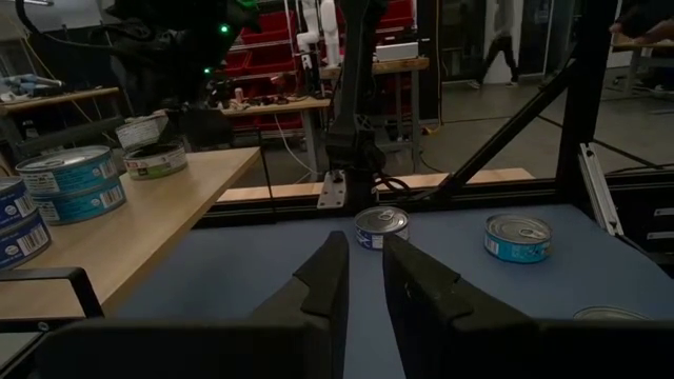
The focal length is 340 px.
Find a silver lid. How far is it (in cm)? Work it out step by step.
Position in the image: (382, 219)
Edges: (356, 219), (408, 219)
Apparent size = 408 - 356 = 52 px
Real size ≈ 8.2 cm
Distance from the camera = focal length · real size / apparent size = 340 · 8.2 / 52 = 53.6 cm
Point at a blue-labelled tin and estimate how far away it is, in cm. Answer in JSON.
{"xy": [518, 236], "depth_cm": 45.5}
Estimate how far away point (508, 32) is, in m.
4.568
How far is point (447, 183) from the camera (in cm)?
60.6
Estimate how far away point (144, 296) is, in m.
0.476
